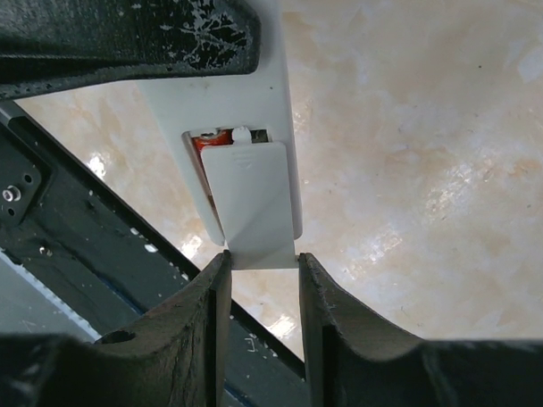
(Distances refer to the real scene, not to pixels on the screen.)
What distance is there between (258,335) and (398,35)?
0.24m

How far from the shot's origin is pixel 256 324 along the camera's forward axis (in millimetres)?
307

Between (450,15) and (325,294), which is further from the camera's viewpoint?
(450,15)

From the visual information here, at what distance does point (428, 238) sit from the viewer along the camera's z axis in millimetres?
244

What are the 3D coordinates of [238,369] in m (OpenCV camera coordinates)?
(-0.027, 0.141, 0.325)

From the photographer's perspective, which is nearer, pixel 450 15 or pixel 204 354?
pixel 204 354

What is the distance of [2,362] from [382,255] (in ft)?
0.81

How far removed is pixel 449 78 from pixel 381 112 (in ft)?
0.13

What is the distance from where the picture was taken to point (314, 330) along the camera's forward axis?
9.3 cm

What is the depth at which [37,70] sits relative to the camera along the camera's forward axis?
71mm

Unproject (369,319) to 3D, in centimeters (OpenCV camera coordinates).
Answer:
(2.1, 2.6, 8.4)

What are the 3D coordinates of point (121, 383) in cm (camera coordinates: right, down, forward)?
(-1.8, 2.2, 4.6)

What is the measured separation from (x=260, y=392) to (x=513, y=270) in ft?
0.72

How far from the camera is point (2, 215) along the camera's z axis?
327 mm

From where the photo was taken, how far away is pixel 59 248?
32.5cm

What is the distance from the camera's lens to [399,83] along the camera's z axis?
0.713 ft

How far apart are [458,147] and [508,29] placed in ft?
0.21

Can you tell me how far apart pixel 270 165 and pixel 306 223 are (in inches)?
6.15

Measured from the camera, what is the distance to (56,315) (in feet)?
1.18

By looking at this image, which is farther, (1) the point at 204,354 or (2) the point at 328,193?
(2) the point at 328,193

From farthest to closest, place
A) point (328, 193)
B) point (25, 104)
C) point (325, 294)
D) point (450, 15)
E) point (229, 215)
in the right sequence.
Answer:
point (25, 104) → point (328, 193) → point (450, 15) → point (229, 215) → point (325, 294)

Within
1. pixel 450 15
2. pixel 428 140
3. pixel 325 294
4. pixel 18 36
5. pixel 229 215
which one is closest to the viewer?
pixel 18 36

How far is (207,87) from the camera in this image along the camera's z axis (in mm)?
89
